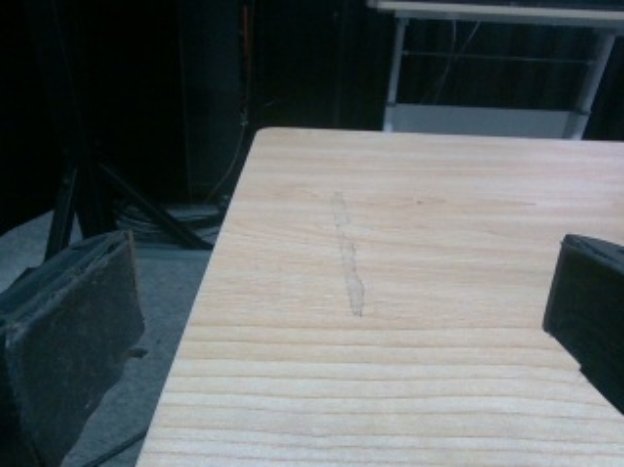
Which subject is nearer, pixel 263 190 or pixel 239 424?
pixel 239 424

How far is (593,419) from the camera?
0.166 meters

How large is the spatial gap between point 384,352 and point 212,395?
0.078 m

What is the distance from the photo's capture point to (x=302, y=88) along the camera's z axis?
1.814 meters

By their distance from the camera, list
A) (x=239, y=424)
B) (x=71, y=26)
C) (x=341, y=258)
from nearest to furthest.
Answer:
(x=239, y=424)
(x=341, y=258)
(x=71, y=26)

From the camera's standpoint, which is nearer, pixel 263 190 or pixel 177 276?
pixel 263 190

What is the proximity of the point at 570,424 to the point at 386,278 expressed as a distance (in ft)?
0.360

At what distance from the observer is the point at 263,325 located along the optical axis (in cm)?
20.7

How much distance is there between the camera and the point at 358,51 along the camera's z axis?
69.23 inches

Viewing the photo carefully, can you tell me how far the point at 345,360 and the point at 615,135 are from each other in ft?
7.441

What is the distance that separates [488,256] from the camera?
0.268 metres

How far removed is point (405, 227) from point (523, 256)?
0.076 meters

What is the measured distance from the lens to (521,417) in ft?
0.545

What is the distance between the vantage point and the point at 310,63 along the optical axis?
5.798 ft

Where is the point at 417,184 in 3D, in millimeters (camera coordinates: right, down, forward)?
(90, -42, 367)

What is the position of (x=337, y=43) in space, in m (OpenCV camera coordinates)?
(0.103, -0.775, 1.734)

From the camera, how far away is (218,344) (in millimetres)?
195

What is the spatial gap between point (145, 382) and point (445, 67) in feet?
5.491

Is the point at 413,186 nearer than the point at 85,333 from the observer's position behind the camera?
No

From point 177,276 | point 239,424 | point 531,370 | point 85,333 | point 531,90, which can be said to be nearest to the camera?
point 85,333

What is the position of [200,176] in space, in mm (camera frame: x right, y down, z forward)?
(-412, -209, 1559)

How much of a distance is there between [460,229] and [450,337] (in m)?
0.114

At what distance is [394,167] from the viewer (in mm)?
404
